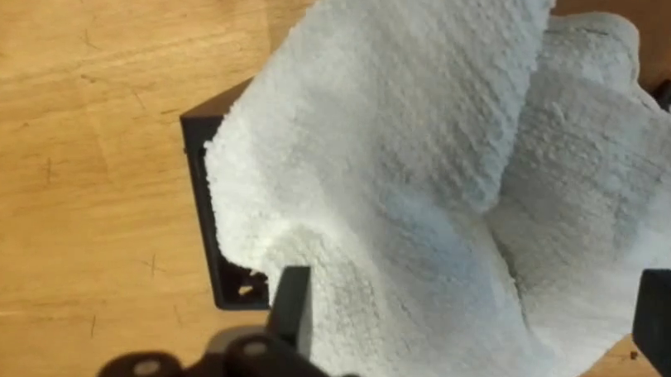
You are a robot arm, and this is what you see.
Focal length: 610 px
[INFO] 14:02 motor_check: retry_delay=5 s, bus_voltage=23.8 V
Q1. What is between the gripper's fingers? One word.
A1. Cloth

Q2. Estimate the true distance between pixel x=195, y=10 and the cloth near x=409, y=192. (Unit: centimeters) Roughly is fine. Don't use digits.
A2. Twenty-one centimetres.

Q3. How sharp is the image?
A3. Somewhat soft and blurry

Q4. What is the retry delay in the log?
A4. 5 s

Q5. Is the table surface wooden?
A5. Yes, it's wooden.

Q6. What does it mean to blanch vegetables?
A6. Boil briefly, then chill in ice water

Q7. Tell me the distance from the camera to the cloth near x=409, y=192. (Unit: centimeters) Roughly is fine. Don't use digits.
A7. Eighteen centimetres.

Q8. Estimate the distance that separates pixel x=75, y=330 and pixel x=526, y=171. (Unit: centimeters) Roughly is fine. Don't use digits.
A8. Thirty-five centimetres.

